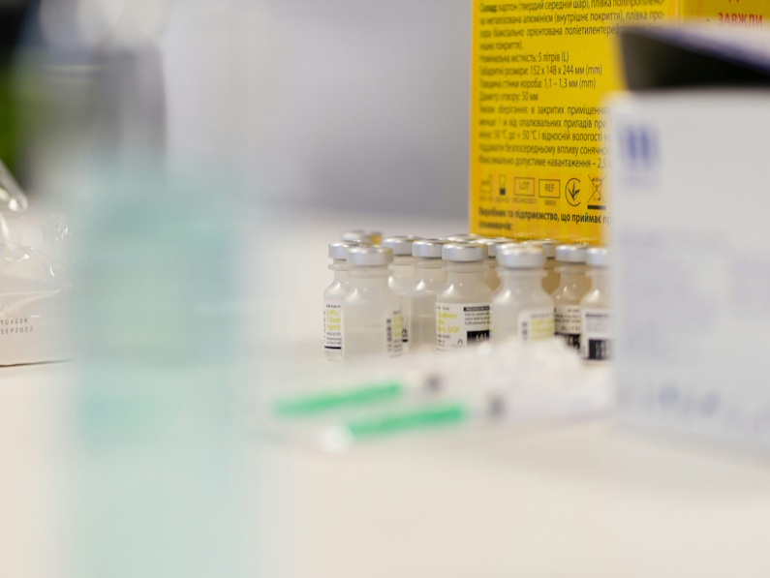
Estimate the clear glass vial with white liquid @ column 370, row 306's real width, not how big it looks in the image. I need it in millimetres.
19

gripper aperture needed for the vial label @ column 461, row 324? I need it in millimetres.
18

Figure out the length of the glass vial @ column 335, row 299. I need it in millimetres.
41

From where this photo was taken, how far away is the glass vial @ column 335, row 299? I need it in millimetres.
568

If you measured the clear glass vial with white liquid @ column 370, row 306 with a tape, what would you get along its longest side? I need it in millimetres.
36

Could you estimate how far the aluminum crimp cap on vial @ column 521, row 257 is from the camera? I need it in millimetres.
534

